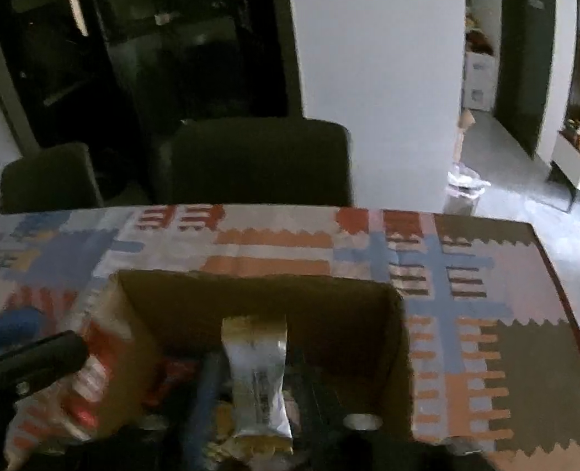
### What's the distance from my viewpoint to pixel (366,89), in millimeters? Just the number.
1136

### Kindly provide the distance between pixel (172,295) and the open cardboard box seen at (388,367). Give it in millimeters. Just the number.
183

### Give the depth of pixel (504,317) relative to the camera. Give it in millimeters. Just the number.
366

### does the camera sit more than 100 millimetres from the open cardboard box seen at (388,367)
yes

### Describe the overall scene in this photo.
An open cardboard box with several items inside sits on a table with a colourful patterned covering. Dark-backed chairs stand behind the table, and a white wall and a passage with a pale floor are visible in the background. Blurry dark gripper parts show along the lower and left edges.

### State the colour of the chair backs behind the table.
The chair backs are very dark, close to black.

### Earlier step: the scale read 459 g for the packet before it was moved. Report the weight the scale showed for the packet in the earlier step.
The scale showed 459 g.

